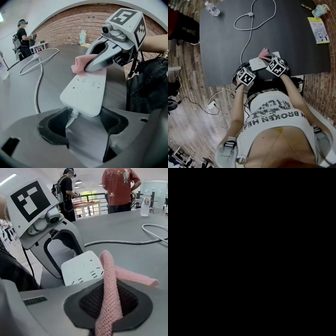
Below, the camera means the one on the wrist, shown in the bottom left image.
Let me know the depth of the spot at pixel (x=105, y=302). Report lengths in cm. 7 cm
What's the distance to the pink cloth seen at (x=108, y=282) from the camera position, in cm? 8 cm
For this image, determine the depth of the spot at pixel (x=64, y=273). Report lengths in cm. 16 cm
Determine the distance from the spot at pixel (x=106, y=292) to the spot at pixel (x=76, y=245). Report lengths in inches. 6 in
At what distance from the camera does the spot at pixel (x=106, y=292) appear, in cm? 8 cm
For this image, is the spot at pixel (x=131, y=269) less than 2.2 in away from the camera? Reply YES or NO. NO
